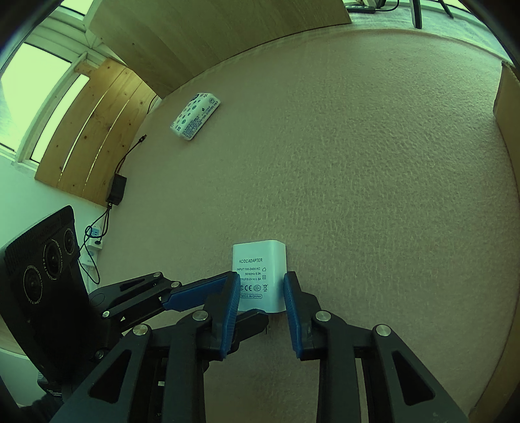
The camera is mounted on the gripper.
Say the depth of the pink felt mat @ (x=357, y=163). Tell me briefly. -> Approximately 129 millimeters.
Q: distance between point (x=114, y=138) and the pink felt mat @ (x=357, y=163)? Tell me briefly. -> That's roughly 649 millimeters.
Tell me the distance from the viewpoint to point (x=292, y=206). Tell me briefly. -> 150 millimeters or so.
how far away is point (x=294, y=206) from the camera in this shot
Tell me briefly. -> About 149 millimeters from the camera.
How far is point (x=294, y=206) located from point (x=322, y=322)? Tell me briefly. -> It's about 92 millimeters.
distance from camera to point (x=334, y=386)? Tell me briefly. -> The camera is 43 millimeters from point (x=334, y=386).
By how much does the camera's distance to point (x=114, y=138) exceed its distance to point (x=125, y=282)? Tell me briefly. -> 314 millimeters.
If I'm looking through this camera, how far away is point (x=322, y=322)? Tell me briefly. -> The depth is 74 millimeters.
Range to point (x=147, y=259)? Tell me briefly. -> Roughly 250 millimeters.
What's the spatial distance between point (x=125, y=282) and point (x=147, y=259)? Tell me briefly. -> It's about 123 millimeters.
